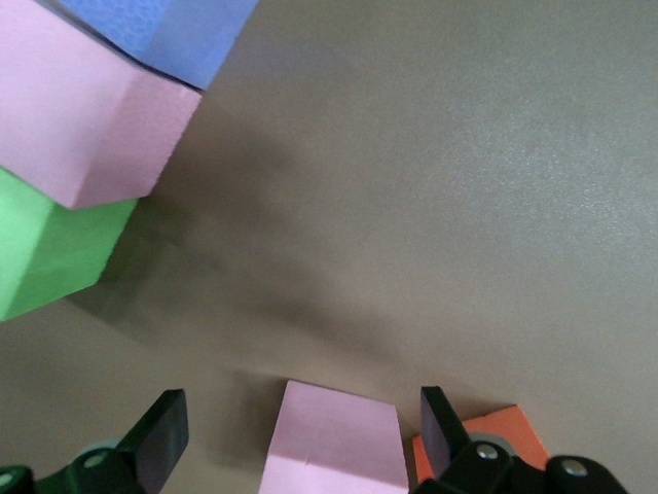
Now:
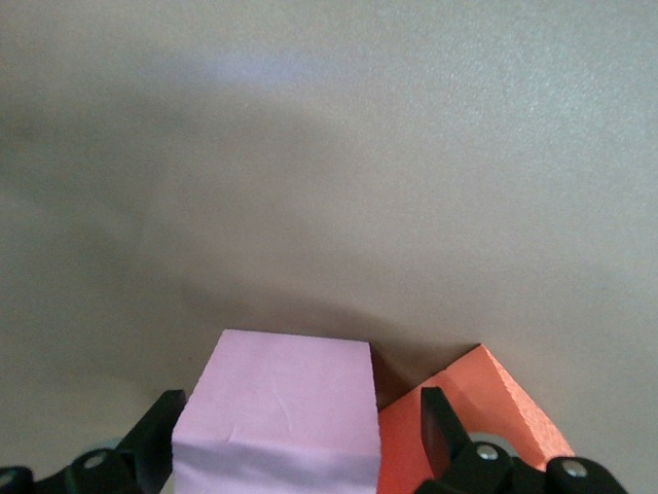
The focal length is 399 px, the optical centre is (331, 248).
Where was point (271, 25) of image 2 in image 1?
[403, 224]
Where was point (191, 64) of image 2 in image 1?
[345, 239]
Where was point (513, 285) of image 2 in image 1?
[544, 411]
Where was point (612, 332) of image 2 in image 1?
[615, 456]
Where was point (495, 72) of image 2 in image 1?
[546, 272]
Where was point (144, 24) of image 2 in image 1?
[319, 212]
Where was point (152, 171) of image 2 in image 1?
[302, 301]
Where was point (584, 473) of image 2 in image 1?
on the gripper
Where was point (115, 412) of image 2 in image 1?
[231, 463]
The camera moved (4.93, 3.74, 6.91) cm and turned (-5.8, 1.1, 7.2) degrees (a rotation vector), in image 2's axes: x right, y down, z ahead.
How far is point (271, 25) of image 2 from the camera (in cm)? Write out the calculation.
Match in image 1: (403, 224)
Lens distortion: small
Without the rotation = (403, 224) rotated by (5.8, -1.1, -7.2) degrees = (390, 175)
Shift in y = 175 - 25 = 150 px
Pixels from centre = 175 - 248 = -73 px
Depth = (focal length * move down - pixels from centre * move ahead) / shift = (399 * 3.74 - (-73) * 6.91) / 150 = (1492.26 - (-504.43)) / 150 = 1996.69 / 150 = 13.3 cm
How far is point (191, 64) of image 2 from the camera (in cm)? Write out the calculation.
Match in image 1: (345, 239)
Lens distortion: small
Without the rotation = (345, 239) rotated by (5.8, -1.1, -7.2) degrees = (334, 197)
Shift in x = 334 - 191 = 143 px
Pixels from centre = 334 - 331 = 3 px
Depth = (focal length * move right - pixels from centre * move ahead) / shift = (399 * 4.93 - 3 * 6.91) / 143 = (1967.07 - 20.73) / 143 = 1946.34 / 143 = 13.6 cm
